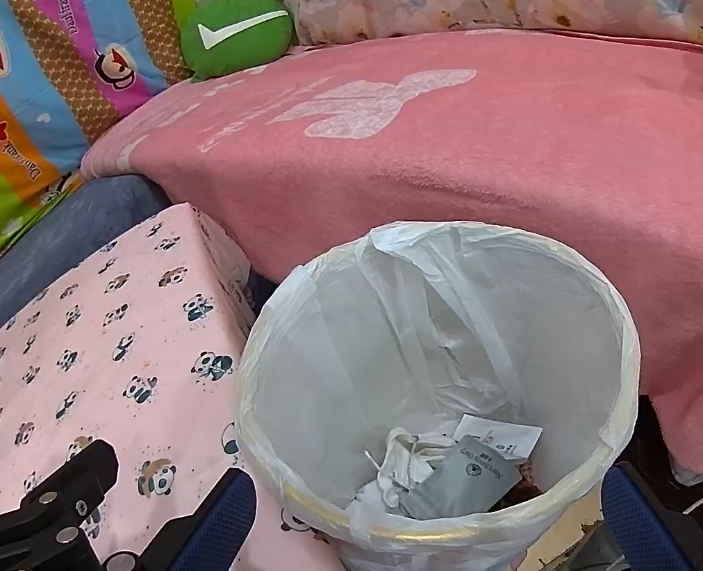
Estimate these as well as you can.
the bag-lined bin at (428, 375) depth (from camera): 42.2 centimeters.
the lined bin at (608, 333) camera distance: 23.4 centimeters.
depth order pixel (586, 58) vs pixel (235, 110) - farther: Pixel (235, 110).
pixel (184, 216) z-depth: 54.3 centimeters.
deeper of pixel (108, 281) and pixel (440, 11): Pixel (440, 11).
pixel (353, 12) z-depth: 102.8 centimeters.
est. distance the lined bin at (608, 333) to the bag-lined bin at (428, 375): 21.6 centimeters.
